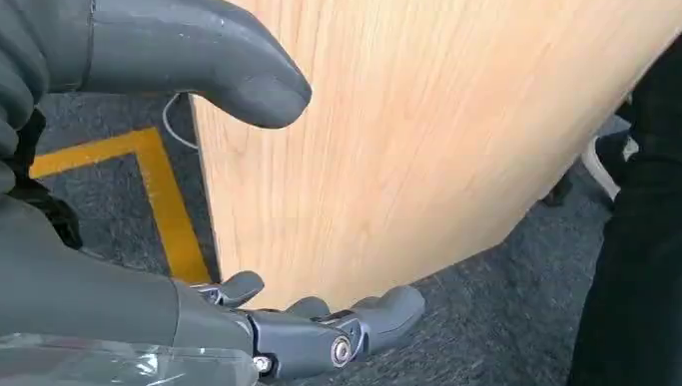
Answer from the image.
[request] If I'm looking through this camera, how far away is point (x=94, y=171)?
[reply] 84.0 cm or so.
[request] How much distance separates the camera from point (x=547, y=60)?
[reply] Depth: 43.8 cm.
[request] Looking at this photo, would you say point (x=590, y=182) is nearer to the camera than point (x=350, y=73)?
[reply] No
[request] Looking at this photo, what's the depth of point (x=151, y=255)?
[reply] It's roughly 74.9 cm from the lens.
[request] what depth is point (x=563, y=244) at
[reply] Around 94.9 cm.
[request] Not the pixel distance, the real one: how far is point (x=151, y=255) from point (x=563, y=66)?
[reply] About 68.3 cm, straight-line.
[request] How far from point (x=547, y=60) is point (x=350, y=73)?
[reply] Looks like 23.4 cm.
